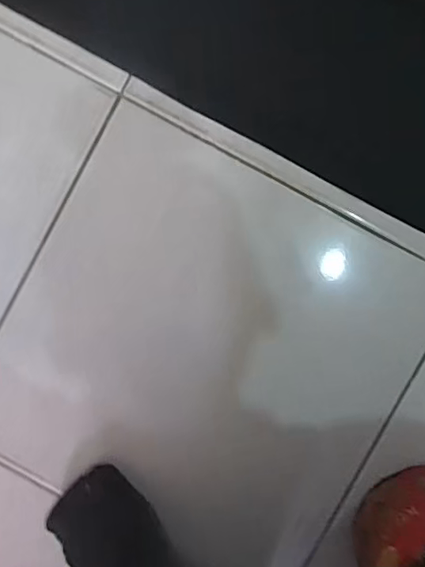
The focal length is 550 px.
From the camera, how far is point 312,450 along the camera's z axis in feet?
1.913

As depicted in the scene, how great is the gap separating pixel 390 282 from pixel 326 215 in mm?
95

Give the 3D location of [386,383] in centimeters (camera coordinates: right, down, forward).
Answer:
(17.8, 10.0, 57.4)

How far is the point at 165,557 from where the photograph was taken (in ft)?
1.926

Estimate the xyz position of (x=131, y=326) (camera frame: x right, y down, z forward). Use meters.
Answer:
(-0.084, 0.043, 0.577)

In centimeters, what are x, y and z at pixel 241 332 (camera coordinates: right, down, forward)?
(3.0, 4.9, 57.0)

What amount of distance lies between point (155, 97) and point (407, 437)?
427 millimetres

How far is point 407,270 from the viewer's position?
553 millimetres

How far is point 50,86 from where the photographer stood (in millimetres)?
537

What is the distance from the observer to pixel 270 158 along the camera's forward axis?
1.766 feet

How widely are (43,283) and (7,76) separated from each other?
0.703ft

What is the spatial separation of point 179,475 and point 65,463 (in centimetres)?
12.0

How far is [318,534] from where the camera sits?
1.927ft

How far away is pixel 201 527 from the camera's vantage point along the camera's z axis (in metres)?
0.590

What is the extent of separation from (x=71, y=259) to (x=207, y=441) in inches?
9.21

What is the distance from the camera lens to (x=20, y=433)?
1.943 ft

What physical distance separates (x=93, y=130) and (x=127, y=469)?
1.149 ft

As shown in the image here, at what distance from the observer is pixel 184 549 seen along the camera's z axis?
590 mm
